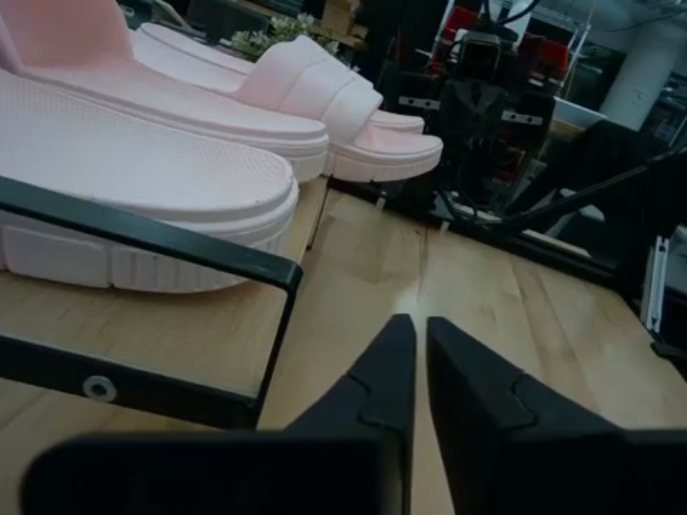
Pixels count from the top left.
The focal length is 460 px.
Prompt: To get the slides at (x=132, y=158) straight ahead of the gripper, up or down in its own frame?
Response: up

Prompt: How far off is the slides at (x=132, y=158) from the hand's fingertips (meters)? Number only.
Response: 0.111

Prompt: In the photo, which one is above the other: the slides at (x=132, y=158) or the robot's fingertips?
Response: the slides at (x=132, y=158)

